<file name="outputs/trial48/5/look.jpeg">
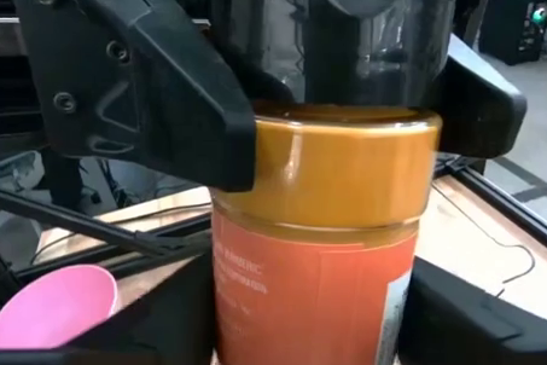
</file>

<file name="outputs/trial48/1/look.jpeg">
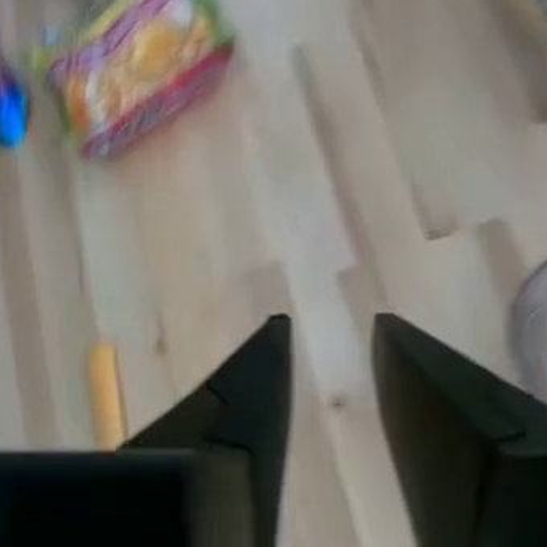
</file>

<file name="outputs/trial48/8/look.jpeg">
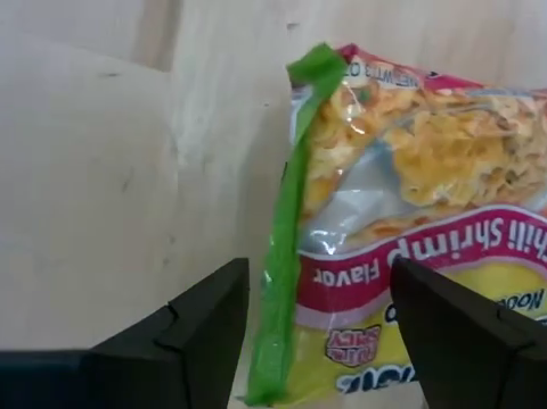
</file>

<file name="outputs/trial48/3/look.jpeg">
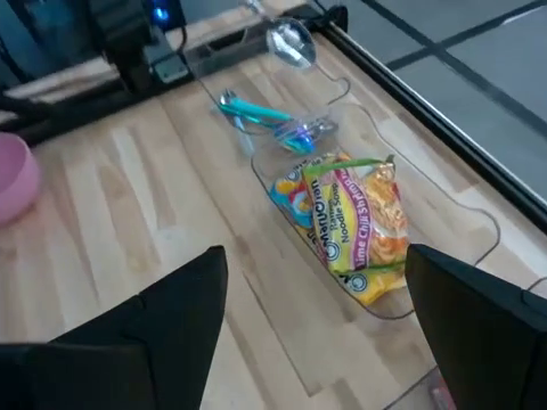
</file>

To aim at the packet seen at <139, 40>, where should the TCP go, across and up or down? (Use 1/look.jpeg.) Correction is 10.9 cm left and 6.6 cm up.
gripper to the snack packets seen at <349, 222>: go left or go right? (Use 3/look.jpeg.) Looks like right.
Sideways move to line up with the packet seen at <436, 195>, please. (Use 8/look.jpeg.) Maybe 3.0 cm right.
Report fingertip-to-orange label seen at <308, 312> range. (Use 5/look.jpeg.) approx 4.1 cm
